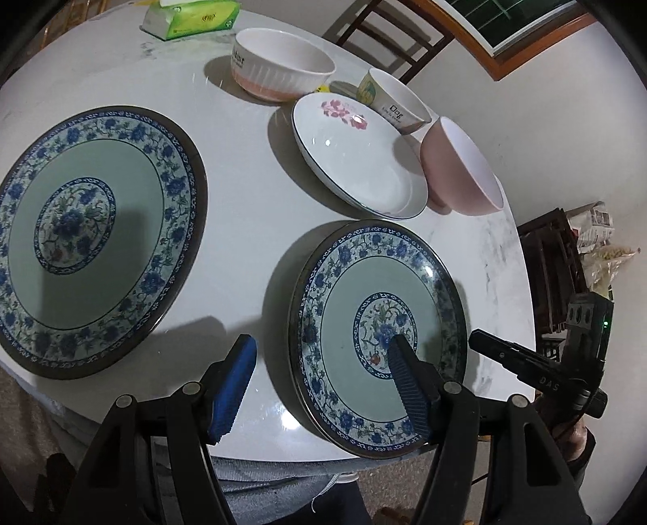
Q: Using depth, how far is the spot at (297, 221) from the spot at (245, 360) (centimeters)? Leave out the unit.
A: 12.2
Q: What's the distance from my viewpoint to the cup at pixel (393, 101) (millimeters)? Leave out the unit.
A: 239
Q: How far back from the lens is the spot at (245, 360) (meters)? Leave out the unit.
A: 0.099
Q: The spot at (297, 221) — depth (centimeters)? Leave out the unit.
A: 19.1
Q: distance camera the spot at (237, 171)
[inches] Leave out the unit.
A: 7.0
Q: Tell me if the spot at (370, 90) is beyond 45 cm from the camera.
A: Nope.
